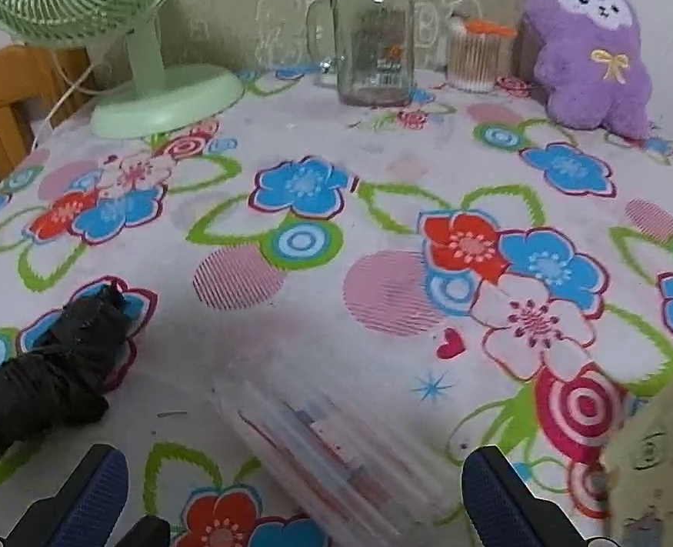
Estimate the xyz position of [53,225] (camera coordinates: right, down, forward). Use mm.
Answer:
(-213, -41, 313)

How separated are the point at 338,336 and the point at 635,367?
0.508 feet

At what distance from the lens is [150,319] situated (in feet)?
0.78

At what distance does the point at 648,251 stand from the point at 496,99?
250mm

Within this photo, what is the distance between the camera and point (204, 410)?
195 mm

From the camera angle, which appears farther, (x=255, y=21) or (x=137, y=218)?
(x=255, y=21)

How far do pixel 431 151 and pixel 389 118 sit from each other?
0.07 metres

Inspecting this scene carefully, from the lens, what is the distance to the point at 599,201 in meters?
0.31

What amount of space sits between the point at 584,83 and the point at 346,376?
14.78 inches

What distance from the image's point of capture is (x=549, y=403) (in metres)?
0.19

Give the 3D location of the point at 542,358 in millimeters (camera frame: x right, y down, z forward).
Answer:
(100, 39, 211)

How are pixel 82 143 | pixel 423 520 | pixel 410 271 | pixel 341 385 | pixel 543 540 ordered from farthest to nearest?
pixel 82 143
pixel 410 271
pixel 341 385
pixel 423 520
pixel 543 540

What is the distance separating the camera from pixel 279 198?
1.040 feet

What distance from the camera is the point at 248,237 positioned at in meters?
0.29

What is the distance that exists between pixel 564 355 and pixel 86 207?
33.8 centimetres

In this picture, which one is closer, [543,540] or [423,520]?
[543,540]

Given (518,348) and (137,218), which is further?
(137,218)

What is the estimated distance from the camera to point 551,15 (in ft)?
1.29

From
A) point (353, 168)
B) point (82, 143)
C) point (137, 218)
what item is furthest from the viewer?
point (82, 143)

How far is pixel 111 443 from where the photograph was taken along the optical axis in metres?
0.18

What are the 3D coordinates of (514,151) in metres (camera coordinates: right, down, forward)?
(0.148, -0.104, 0.367)

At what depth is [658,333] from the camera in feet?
0.72

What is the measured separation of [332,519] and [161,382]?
4.07 inches
